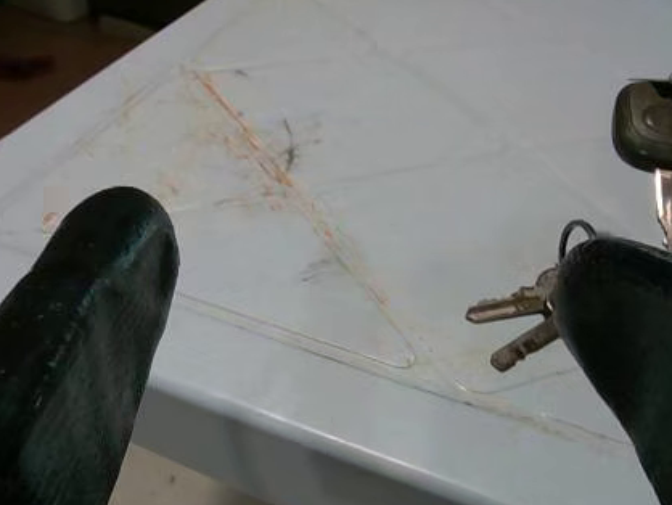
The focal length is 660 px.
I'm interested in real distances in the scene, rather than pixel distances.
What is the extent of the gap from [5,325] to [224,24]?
33.2 centimetres

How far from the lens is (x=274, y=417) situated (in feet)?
0.597

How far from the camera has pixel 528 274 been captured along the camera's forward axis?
233 mm

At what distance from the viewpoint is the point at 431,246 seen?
24.1 cm

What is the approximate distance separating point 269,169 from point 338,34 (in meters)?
0.141

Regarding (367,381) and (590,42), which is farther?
(590,42)

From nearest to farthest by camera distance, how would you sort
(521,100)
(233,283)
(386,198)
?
(233,283) → (386,198) → (521,100)

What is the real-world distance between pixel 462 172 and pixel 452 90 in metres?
0.073

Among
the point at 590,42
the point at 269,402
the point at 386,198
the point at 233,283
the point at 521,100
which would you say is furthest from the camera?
the point at 590,42

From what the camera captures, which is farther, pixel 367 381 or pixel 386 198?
pixel 386 198

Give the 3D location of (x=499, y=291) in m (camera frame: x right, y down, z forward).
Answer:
(0.056, 0.013, 0.225)

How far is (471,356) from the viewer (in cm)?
20.4

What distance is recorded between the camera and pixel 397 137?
295 millimetres

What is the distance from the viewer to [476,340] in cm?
20.9

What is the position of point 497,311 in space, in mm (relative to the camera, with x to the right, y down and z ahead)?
(53, 19, 216)

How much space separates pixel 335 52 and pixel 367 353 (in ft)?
0.684

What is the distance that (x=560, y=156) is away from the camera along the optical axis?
29.3 centimetres

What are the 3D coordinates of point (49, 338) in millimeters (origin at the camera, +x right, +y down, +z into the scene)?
(-29, 9, 65)

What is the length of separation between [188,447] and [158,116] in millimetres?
154

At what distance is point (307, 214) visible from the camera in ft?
0.814

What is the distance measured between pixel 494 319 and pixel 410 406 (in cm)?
4.6

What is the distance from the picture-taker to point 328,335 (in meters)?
0.205

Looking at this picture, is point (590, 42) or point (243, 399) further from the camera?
point (590, 42)
